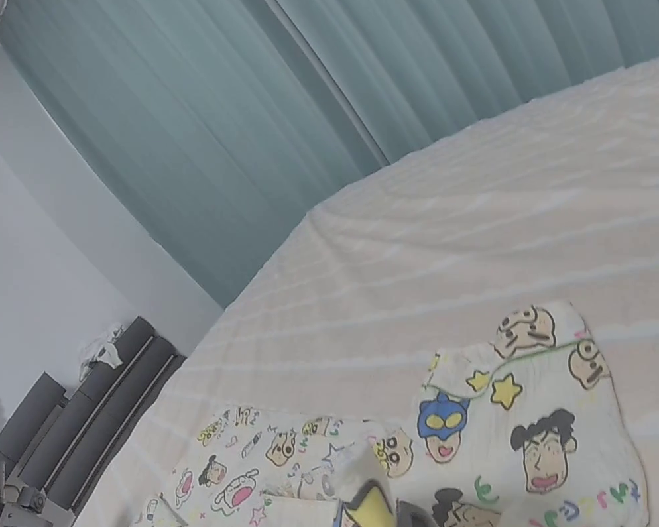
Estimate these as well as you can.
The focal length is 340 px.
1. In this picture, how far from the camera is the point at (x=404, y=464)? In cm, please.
Roughly 21.7 centimeters from the viewpoint.
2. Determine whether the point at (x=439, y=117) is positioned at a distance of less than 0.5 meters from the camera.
No.
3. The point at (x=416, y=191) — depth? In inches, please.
Estimated at 30.0 inches.
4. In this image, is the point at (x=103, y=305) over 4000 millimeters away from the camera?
No.
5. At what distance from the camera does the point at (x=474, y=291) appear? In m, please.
Its depth is about 0.344 meters.
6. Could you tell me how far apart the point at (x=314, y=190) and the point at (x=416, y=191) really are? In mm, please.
It comes to 974 millimeters.
